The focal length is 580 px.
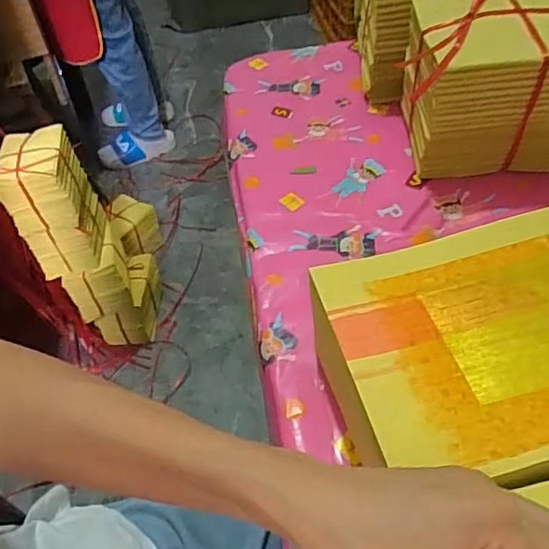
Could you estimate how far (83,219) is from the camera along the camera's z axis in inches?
42.78

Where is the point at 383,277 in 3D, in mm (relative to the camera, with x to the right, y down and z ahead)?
(73, 2, 391)

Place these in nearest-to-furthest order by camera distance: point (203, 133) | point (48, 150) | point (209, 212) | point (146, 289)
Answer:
1. point (48, 150)
2. point (146, 289)
3. point (209, 212)
4. point (203, 133)

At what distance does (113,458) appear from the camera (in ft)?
0.933

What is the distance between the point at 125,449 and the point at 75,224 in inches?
34.38

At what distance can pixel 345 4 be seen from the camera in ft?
5.794

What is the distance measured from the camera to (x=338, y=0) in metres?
1.777

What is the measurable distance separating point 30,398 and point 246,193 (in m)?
0.326

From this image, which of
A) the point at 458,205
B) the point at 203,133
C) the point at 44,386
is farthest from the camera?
the point at 203,133

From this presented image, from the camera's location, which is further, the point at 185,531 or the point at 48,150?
the point at 48,150

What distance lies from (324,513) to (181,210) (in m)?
1.417

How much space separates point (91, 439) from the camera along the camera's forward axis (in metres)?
0.285

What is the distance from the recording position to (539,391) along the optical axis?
336 mm

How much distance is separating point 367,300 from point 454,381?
2.90 inches

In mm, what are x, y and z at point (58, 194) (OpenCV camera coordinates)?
(-387, -143, 1024)

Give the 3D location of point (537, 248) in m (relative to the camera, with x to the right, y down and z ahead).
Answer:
(0.180, -0.018, 0.400)

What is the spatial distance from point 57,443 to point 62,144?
890 millimetres

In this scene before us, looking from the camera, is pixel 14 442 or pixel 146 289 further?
pixel 146 289

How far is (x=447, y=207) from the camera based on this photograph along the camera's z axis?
534 millimetres

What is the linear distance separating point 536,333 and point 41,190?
2.942 ft

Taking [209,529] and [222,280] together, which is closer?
[209,529]

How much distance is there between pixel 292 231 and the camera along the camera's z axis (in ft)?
1.745

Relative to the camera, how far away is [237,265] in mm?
1488
